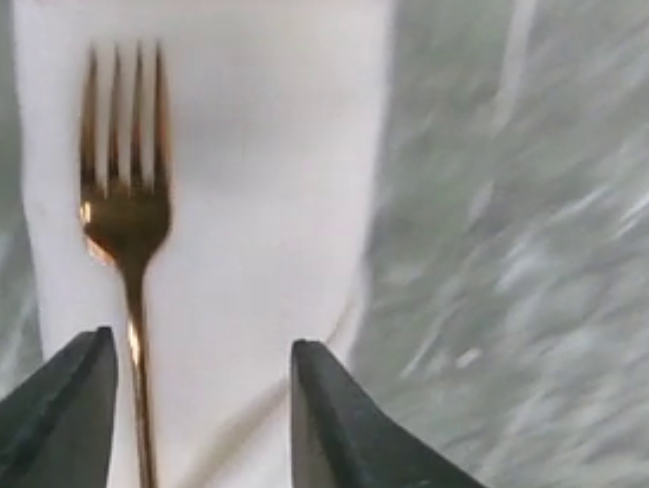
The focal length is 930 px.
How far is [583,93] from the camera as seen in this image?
0.300 meters

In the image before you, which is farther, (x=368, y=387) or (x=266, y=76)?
(x=368, y=387)

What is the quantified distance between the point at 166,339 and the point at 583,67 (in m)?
0.155

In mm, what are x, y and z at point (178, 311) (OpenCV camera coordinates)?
(-39, 18, 248)

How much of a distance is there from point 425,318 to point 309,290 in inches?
2.43

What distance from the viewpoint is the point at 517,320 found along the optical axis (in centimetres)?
32.1

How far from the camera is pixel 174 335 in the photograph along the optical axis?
24.9 centimetres

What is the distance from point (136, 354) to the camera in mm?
248

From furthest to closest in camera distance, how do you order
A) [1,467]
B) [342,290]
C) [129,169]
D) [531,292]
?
[531,292] > [342,290] > [129,169] > [1,467]

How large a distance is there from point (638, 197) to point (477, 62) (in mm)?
84

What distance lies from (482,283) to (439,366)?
31 mm

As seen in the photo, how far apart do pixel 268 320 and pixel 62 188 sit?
67 mm

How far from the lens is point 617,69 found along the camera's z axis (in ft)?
0.991

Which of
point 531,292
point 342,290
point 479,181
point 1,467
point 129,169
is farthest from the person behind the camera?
point 531,292

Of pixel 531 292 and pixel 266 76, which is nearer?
pixel 266 76

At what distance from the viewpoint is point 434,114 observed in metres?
0.280

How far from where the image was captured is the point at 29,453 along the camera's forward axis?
0.297 ft

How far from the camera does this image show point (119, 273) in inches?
9.41

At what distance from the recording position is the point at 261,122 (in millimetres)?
249

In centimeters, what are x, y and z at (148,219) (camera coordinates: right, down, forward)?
(-4.6, -0.6, 23.7)

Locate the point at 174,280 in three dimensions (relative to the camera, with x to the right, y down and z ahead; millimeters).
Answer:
(-40, 10, 245)

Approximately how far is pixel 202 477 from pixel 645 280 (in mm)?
175

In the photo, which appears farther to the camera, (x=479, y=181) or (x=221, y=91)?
(x=479, y=181)
